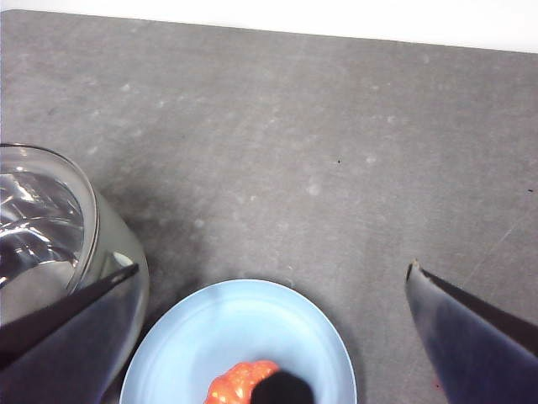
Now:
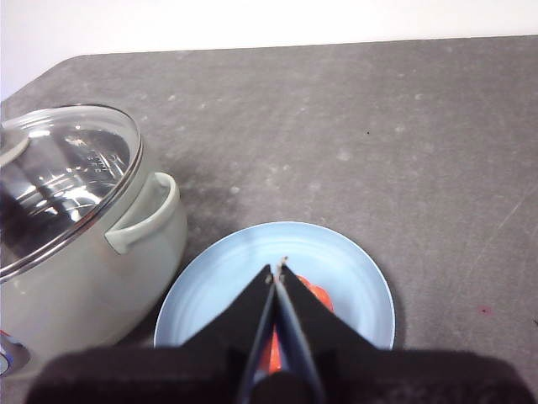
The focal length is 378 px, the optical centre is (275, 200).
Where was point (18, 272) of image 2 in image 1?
out of view
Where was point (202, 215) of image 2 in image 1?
[164, 254]
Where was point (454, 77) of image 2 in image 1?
[428, 97]
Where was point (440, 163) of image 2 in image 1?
[407, 208]
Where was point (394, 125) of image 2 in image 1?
[365, 155]
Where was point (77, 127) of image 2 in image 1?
[19, 168]
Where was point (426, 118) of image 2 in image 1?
[398, 149]
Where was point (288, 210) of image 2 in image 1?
[255, 254]
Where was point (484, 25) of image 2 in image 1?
[464, 34]
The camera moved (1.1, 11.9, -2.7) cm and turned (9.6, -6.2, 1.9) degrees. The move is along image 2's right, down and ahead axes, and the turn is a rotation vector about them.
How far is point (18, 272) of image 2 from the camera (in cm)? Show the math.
Match in image 1: out of view, so can't triangulate
Estimated depth: about 25.0 cm
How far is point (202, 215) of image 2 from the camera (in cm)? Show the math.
Match in image 1: (164, 254)
Lens distortion: small
Corrected for the turn = (164, 254) rotated by (-9.6, 6.2, -1.9) degrees = (207, 322)
Parallax in y = 322 - 215 = 107 px
Pixels from centre = 322 - 200 = 122 px
Depth = (focal length * move down - pixels from centre * move ahead) / parallax = (378 * 11.9 - 122 * (-2.7)) / 107 = (4498.2 - (-329.4)) / 107 = 4827.6 / 107 = 45.1 cm
